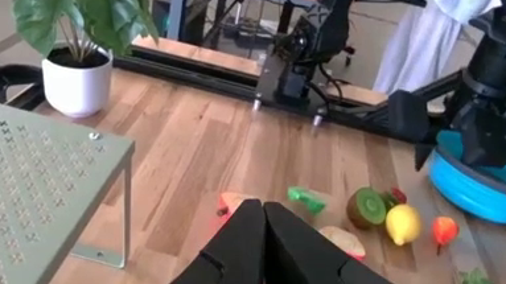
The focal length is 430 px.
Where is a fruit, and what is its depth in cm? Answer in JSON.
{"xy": [402, 215], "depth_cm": 51.4}
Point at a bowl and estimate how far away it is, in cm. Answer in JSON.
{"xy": [502, 194], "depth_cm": 54.9}
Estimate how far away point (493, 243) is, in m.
0.56
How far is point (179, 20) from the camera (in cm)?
191.5
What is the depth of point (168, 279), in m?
0.43
